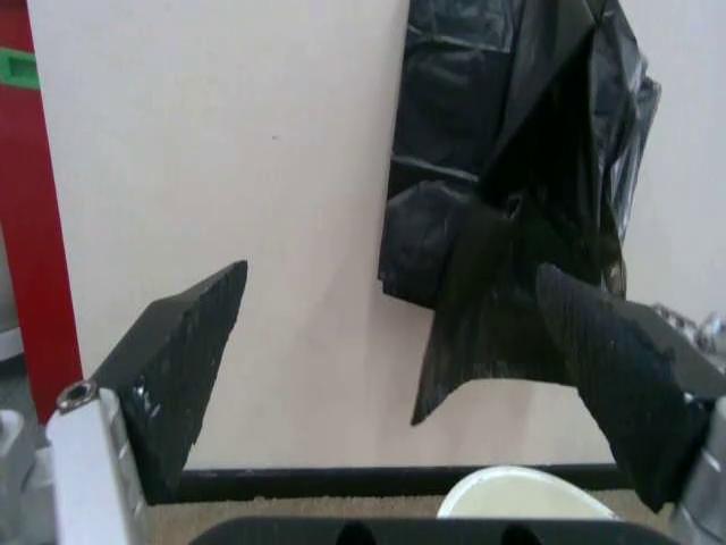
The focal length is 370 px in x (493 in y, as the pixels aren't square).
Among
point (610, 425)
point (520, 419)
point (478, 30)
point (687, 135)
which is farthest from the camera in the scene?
point (520, 419)

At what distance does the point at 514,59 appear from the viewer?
1.451 ft

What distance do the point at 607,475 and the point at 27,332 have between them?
118.9 centimetres

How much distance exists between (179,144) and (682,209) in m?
0.805

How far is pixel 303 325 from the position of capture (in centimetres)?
58.3

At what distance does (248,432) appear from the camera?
630 millimetres

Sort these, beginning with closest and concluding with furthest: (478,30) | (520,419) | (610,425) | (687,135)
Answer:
(610,425), (478,30), (687,135), (520,419)

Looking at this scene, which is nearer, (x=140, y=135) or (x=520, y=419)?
(x=140, y=135)

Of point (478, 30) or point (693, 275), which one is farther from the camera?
point (693, 275)

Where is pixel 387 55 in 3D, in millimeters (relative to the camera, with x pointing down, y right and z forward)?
(-217, 32, 481)

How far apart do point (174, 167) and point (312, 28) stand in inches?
8.91

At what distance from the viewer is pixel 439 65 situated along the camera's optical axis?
45.3 centimetres

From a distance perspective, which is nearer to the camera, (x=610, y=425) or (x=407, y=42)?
(x=610, y=425)

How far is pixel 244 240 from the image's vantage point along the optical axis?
52.5 centimetres

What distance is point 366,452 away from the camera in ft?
2.256

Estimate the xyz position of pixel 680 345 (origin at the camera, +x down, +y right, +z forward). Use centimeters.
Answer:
(1.2, 7.1, 8.2)

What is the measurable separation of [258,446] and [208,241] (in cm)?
29.5

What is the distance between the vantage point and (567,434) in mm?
756

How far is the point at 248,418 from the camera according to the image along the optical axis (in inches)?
24.46

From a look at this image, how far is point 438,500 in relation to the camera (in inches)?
28.76

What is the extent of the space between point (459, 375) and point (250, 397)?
1.126ft

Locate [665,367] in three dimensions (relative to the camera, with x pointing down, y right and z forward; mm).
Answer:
(15, 64, 77)

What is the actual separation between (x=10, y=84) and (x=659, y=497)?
2.625 feet
